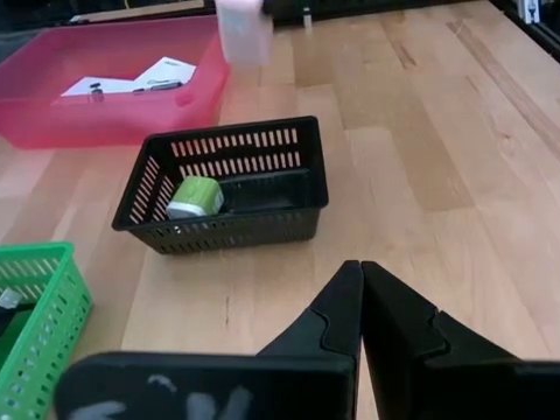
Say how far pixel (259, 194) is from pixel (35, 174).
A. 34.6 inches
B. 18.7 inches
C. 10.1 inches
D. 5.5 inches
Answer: C. 10.1 inches
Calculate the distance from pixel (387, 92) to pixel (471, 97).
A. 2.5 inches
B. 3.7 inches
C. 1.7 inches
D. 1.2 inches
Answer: B. 3.7 inches
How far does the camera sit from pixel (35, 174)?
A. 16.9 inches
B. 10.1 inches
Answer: A. 16.9 inches
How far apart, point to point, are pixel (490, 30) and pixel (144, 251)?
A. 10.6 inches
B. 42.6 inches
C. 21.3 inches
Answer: C. 21.3 inches
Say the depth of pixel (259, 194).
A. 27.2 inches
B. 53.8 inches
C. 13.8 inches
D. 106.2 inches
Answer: C. 13.8 inches
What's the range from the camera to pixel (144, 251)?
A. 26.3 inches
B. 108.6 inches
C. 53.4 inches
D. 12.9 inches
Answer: D. 12.9 inches
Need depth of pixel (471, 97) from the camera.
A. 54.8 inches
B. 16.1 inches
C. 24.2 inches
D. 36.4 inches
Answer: B. 16.1 inches
